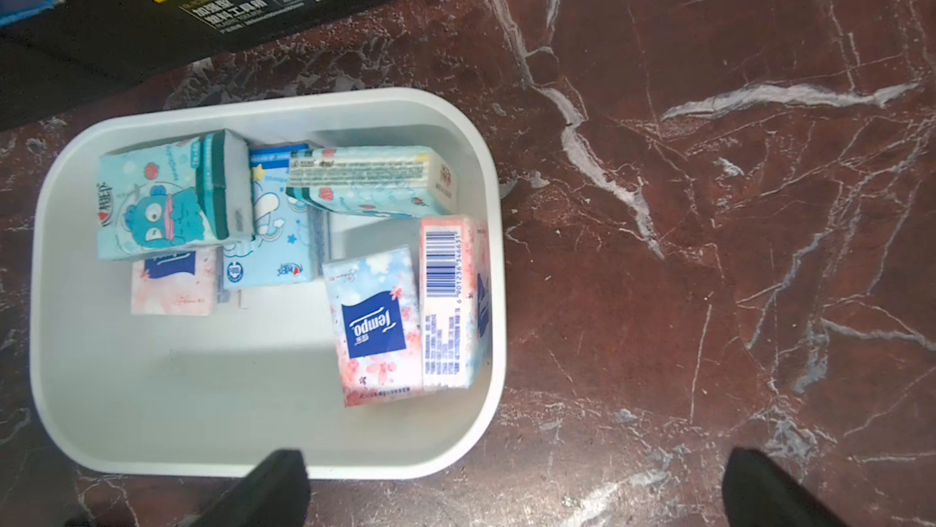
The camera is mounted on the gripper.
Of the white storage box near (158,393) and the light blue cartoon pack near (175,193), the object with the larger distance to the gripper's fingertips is the white storage box.
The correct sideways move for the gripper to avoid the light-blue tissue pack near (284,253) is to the right.
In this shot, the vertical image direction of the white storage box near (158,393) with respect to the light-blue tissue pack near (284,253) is down.
